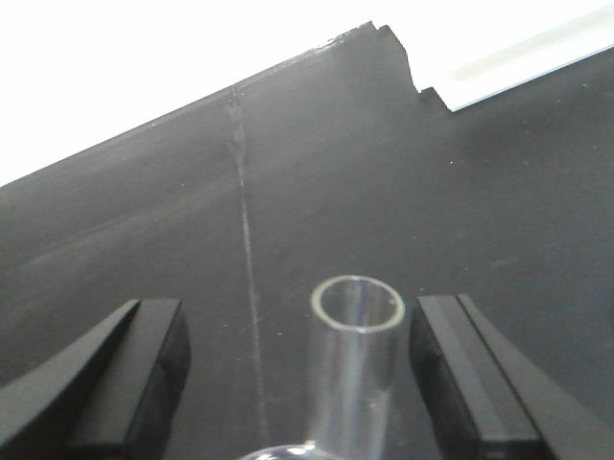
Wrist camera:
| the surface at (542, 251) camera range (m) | 0.27 |
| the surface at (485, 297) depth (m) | 0.26 |
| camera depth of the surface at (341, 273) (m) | 0.31 |
